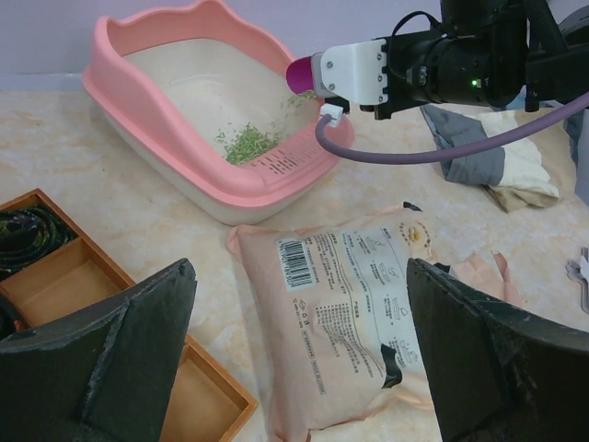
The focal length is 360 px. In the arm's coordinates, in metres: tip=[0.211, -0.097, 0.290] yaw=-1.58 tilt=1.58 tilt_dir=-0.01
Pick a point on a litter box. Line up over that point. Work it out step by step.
Litter box: pixel (139, 87)
Spot straight below the gripper: (248, 407)
Offset right in the image: about -0.171 m
Offset up in the image: about 0.308 m
Image right, in the arm's axes = (cos(yaw), sin(yaw)) = (cos(-1.58), sin(-1.58)) = (-0.009, -1.000)
Image up, in the arm's axes = (-sin(yaw), cos(yaw)) = (1.000, -0.009)
Move = offset right * image right + offset up * image up = -0.171 * (-0.009, -1.000) + 0.308 * (1.000, -0.009) = (0.310, 0.168) m
Target = tip + move = (0.211, -0.097) + (0.310, 0.168) = (0.521, 0.071) m
Length of the move = sqrt(0.310^2 + 0.168^2) = 0.353 m
Lined up to begin with (within 0.02 m)? 0.353 >= 0.02, so no
